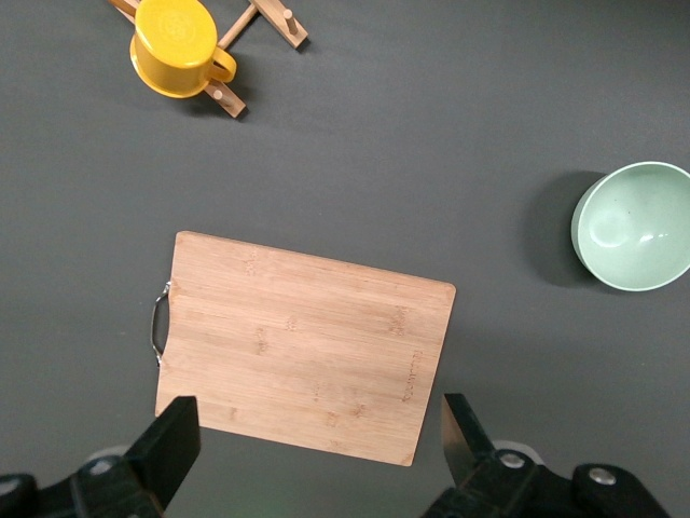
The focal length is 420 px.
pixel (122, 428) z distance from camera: 0.541 m
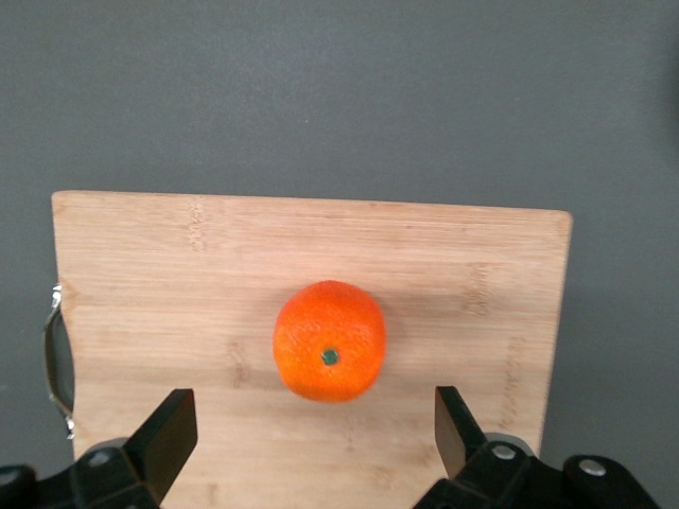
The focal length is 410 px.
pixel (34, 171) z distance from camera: 0.268 m
